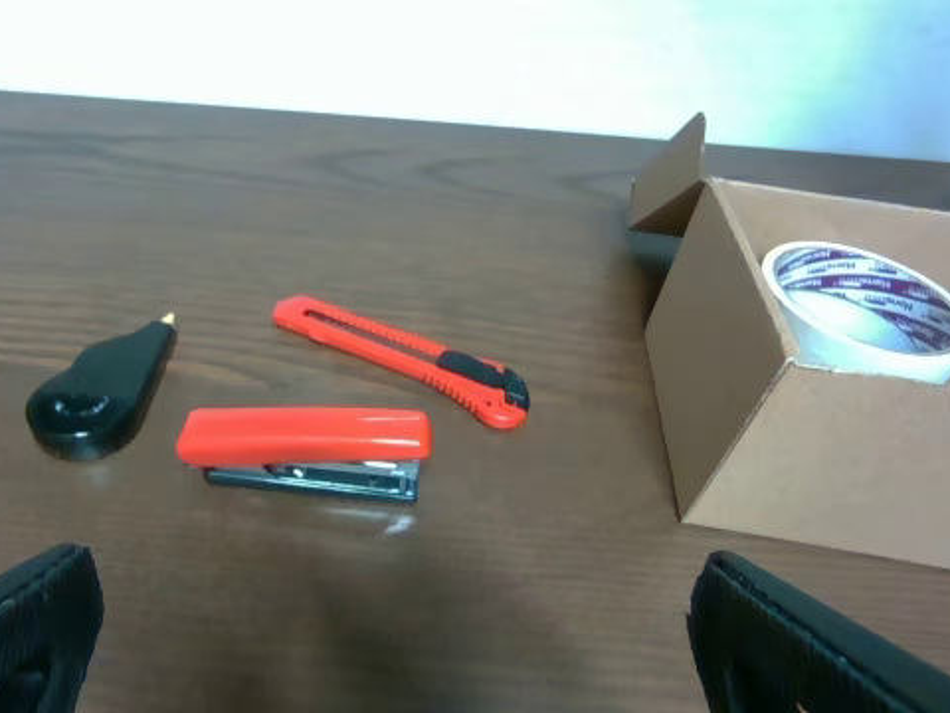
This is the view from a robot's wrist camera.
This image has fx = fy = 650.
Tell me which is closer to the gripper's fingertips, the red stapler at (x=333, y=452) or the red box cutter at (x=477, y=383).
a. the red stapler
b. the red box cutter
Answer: a. the red stapler
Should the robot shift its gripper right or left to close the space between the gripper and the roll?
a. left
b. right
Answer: b. right
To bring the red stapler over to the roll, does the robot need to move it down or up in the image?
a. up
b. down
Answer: a. up
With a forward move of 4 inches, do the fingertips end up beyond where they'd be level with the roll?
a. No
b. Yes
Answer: a. No
